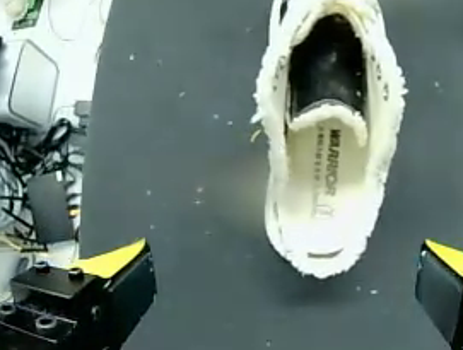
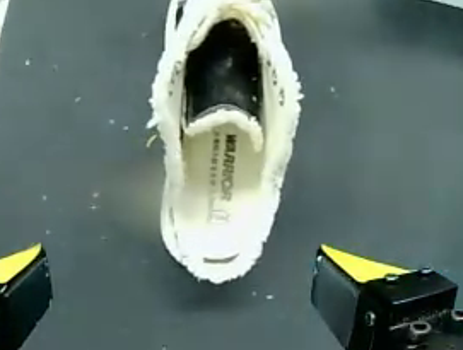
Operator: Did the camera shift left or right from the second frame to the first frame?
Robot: Left.
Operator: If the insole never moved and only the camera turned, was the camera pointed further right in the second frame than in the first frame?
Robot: Yes.
